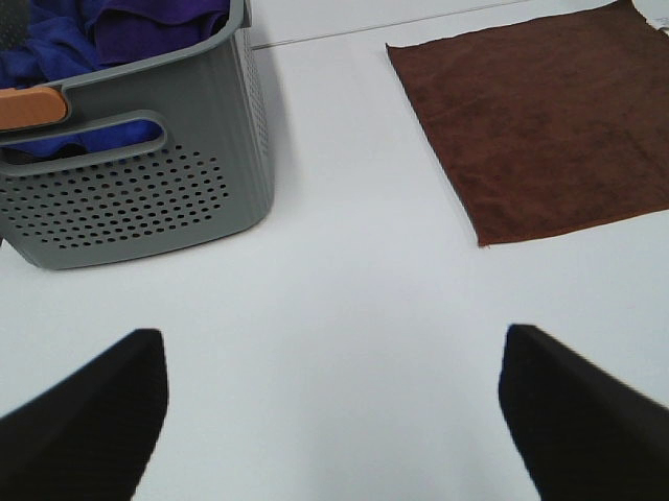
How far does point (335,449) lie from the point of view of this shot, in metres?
0.350
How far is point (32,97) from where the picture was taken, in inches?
12.4
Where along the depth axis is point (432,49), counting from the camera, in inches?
26.0
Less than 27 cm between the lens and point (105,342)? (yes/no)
no
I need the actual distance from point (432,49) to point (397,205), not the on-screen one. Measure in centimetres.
27.4
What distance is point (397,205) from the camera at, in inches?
19.3
